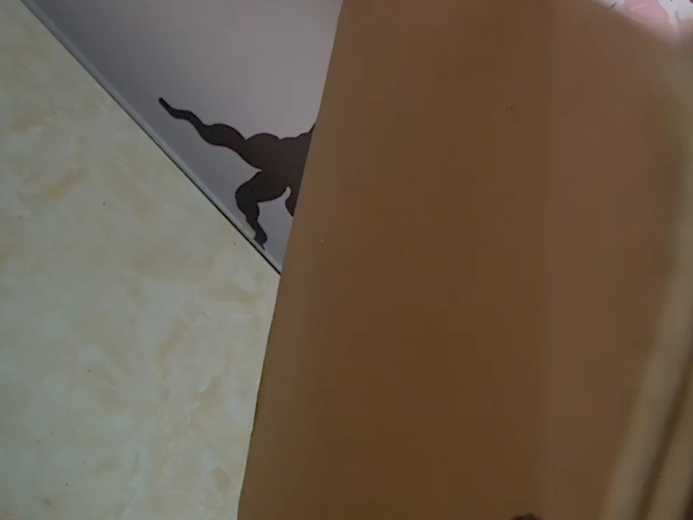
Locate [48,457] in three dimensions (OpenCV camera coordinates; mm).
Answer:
(-175, 116, 462)

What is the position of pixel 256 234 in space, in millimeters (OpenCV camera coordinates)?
(-98, -33, 798)

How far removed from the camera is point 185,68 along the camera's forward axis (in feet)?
2.311

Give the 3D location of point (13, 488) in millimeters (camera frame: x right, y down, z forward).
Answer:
(-184, 125, 440)

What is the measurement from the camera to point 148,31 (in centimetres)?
69.3

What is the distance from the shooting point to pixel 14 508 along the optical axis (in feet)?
1.432

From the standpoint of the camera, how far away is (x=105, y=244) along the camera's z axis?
57.1 cm

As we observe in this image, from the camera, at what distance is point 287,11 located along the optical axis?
2.113 feet

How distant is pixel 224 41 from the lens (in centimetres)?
67.8

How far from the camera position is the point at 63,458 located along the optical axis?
0.469m

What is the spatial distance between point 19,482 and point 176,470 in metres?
0.102

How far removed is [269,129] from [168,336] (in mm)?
254

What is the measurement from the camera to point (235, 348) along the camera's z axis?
62.0 cm

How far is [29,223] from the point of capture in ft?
1.750
